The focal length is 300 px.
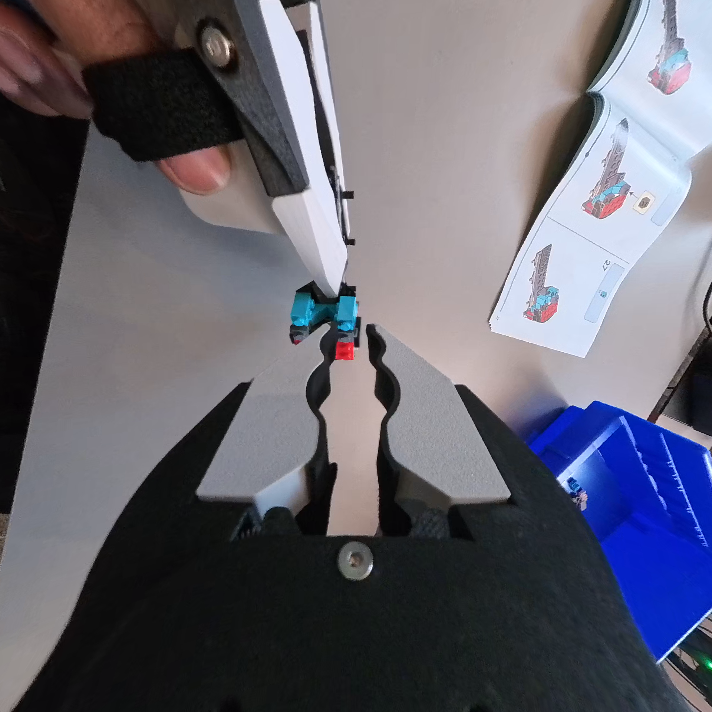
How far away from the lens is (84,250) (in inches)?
6.66

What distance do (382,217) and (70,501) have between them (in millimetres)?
293

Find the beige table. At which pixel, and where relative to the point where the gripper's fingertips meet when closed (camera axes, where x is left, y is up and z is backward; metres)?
(443,154), offset (-0.063, 0.126, -0.056)

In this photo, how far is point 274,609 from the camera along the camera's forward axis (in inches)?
1.76

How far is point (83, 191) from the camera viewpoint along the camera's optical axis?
6.37 inches

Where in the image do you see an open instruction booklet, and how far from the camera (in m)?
(577,231), 0.253 m

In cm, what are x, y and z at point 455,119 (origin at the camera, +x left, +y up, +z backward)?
(-6.8, 16.2, -20.5)

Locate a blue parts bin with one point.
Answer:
(635,481)

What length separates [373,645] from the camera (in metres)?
0.042

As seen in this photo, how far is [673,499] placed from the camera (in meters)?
0.310

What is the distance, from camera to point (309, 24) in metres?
0.101

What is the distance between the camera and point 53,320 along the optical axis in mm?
174

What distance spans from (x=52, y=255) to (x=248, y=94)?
0.812 ft

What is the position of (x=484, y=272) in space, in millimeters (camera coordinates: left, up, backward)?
(-106, 69, -246)

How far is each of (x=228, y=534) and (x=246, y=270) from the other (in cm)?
17.2

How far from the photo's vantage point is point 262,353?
0.215 m

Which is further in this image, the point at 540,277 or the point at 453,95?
the point at 540,277

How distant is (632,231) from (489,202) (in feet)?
0.478

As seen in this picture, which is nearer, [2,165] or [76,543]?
[2,165]

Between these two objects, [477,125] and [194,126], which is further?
[477,125]
